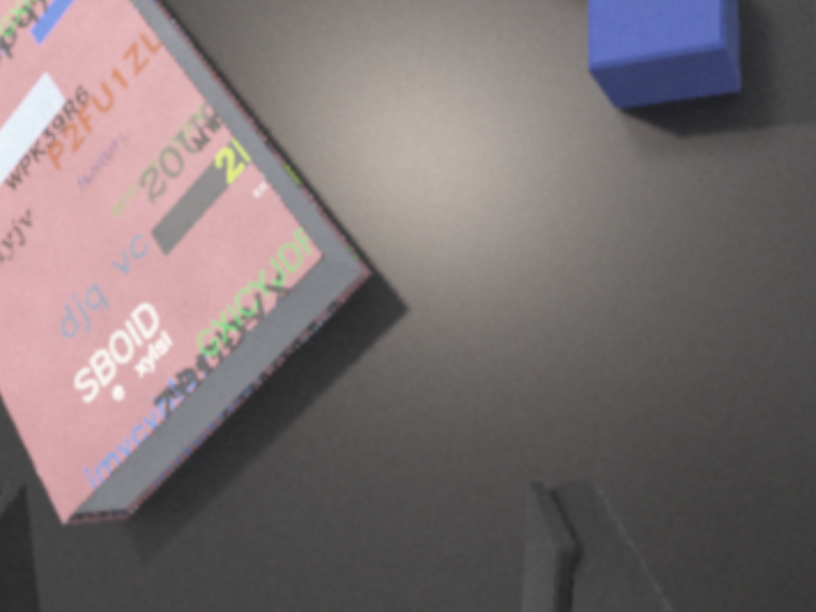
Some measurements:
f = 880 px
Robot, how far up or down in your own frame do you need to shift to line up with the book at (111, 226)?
Looking through the wrist camera, the vertical separation between the gripper's forward line and the book at (111, 226) is 0.018 m up.
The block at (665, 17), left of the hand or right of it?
Horizontally, the block at (665, 17) is offset from the gripper to the right.
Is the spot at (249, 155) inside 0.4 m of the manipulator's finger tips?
Yes
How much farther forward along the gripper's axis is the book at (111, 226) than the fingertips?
In the pointing direction, the distance still to close between the jaws and the book at (111, 226) is 0.161 m.
